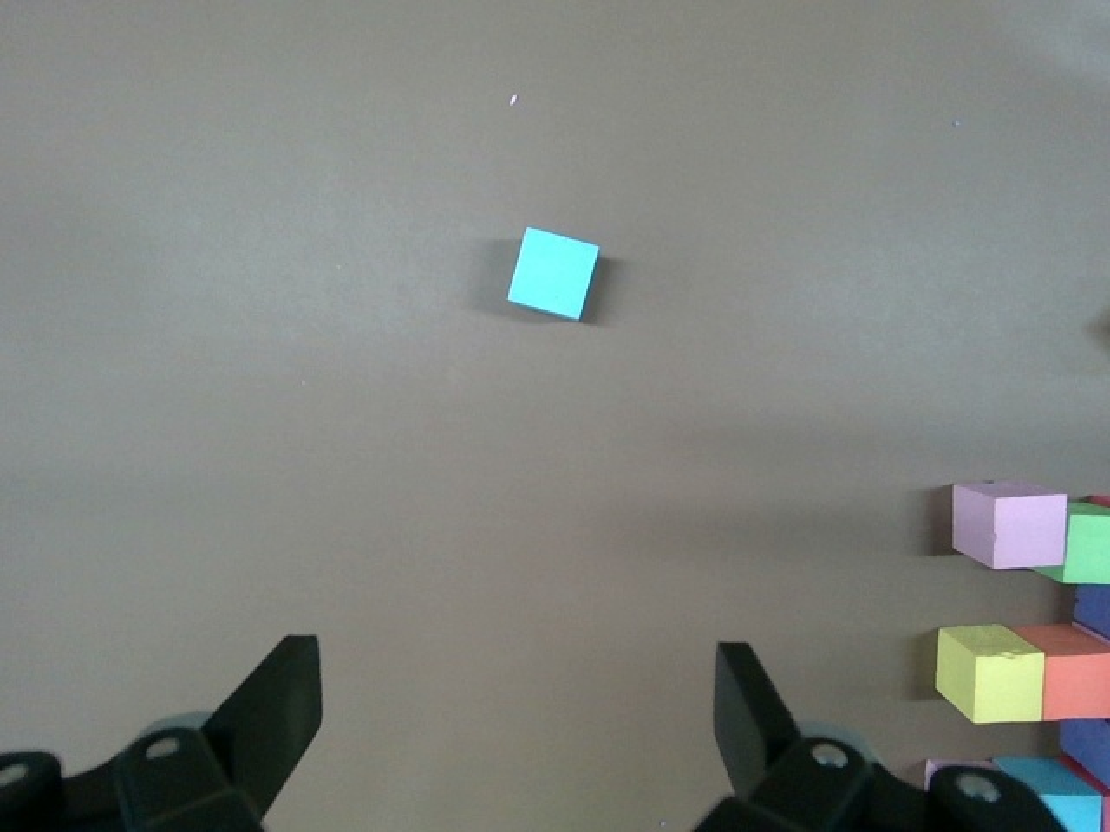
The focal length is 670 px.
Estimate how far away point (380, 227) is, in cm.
58.3
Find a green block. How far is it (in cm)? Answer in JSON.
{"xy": [1081, 553], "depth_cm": 55.4}
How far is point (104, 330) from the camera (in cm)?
59.4
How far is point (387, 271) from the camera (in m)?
0.59
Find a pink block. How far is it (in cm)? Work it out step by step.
Location: (1008, 524)
Opposite edges: (1010, 482), (1010, 567)
Span in the image = 567 - 482 = 85 px
Physical span ≈ 7.5 cm
Distance from the camera = focal length · physical span / span in the image = 670 · 7.5 / 85 = 59.1 cm
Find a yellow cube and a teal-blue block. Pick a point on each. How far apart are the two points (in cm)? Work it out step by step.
Yellow cube: at (989, 668), depth ≈ 57.1 cm
Teal-blue block: at (552, 276), depth ≈ 52.8 cm
Offset in the image plane ≈ 49.6 cm
Depth offset = 57.1 - 52.8 = 4.3 cm
Total distance = √(offset in the image plane² + depth offset²) = √(49.6² + 4.3²) = 49.8 cm
